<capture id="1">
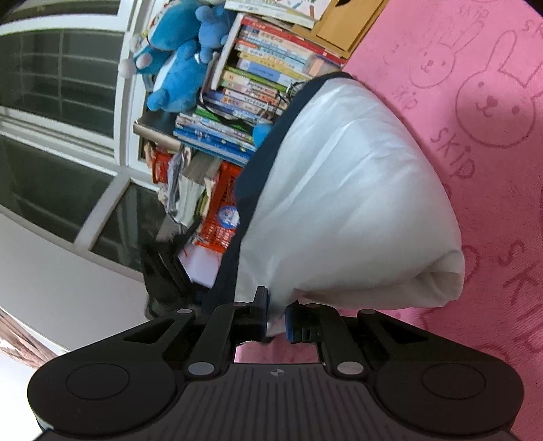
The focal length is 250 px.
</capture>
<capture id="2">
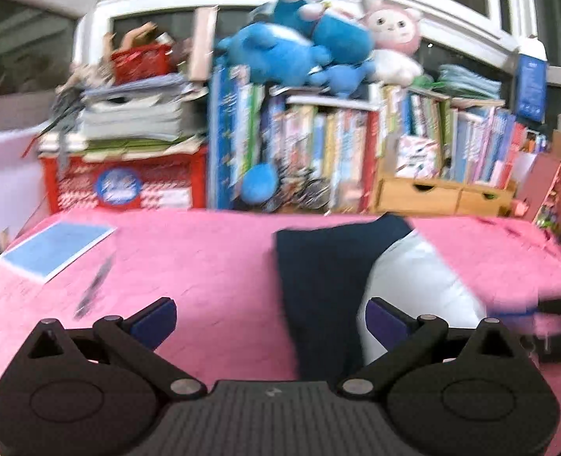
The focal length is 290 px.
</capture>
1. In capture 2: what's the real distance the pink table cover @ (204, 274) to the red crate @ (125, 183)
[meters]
~0.288m.
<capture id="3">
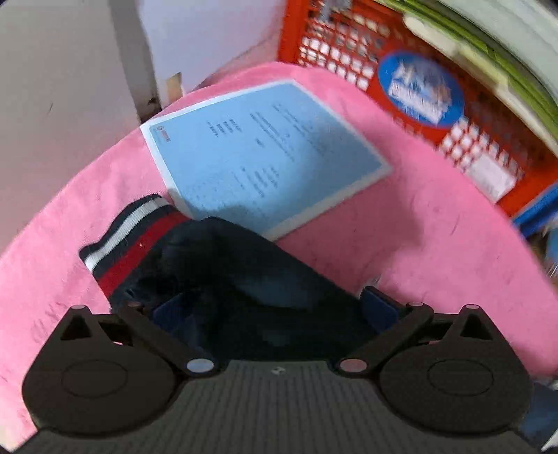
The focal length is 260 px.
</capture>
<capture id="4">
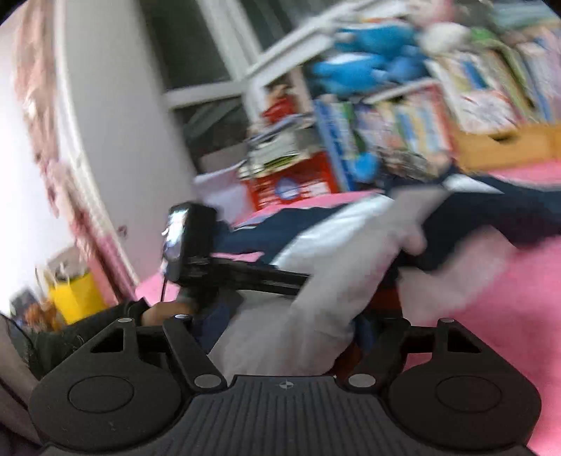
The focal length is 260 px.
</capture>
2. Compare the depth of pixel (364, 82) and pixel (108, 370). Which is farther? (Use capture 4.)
Pixel (364, 82).
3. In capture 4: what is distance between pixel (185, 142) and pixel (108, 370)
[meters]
~0.927m.
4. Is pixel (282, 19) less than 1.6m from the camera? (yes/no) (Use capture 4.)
Yes.
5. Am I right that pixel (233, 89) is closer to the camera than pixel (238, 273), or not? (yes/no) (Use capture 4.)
No.
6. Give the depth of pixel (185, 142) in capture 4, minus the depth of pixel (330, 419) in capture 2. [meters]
0.788m.
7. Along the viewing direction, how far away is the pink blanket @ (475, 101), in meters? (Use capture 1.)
~0.113m.
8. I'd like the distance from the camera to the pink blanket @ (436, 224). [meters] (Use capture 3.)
~0.181m.
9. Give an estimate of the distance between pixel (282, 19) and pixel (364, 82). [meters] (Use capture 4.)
~0.625m.
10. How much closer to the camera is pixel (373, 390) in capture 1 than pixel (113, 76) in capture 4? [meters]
0.563m.
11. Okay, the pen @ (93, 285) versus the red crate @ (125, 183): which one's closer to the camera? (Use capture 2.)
The pen.
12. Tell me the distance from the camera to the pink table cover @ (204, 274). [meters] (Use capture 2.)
~0.370m.
